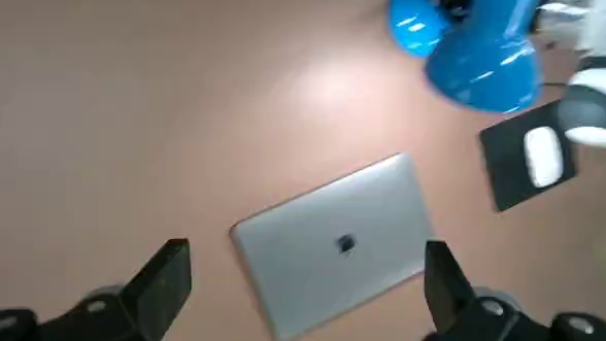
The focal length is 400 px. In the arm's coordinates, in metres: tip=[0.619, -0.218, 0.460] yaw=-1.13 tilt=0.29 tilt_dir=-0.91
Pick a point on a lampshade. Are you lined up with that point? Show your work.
Lampshade: pixel (484, 65)
Going straight down, the gripper lands at: (244, 132)
Error right in the picture ≈ 0.188 m
Error up in the picture ≈ 0.082 m
Picture right, in the arm's axes = (cos(yaw), sin(yaw)) = (cos(-1.13), sin(-1.13)) = (0.427, -0.904)
Picture up, in the arm's axes = (-sin(yaw), cos(yaw)) = (0.904, 0.427)
Move = error right × picture right + error up × picture up = 0.188 × (0.427, -0.904) + 0.082 × (0.904, 0.427) = (0.154, -0.135) m
New position = tip + move = (0.619, -0.218) + (0.154, -0.135) = (0.773, -0.353) m
Distance to move = √(0.154² + (-0.135)²) = 0.205 m
Lined up (within 0.02 m)? 0.205 ≥ 0.02, so no
